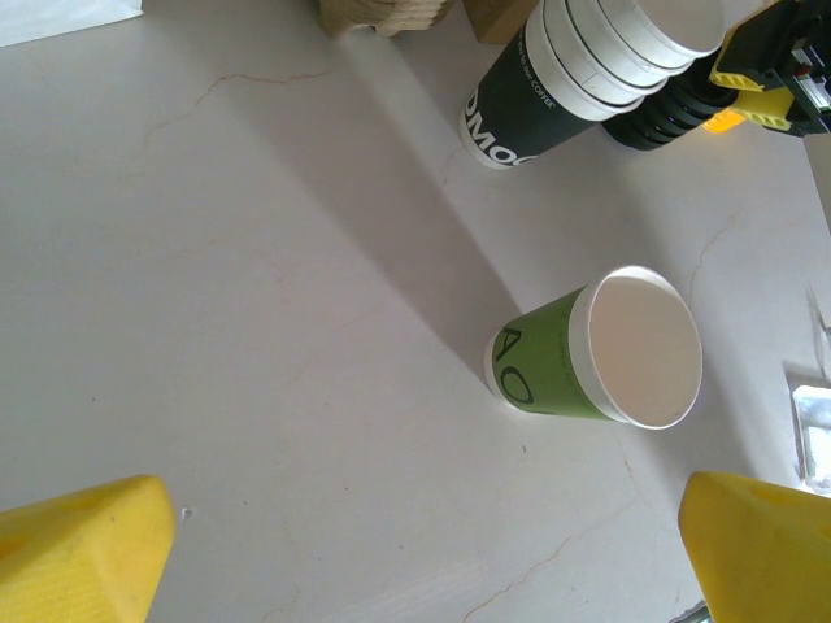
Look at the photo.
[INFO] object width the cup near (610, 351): 7.7 cm
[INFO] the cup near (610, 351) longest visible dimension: 11.5 cm
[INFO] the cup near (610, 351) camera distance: 25.9 cm
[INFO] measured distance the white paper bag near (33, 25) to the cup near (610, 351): 33.4 cm
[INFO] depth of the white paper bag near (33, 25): 25.4 cm
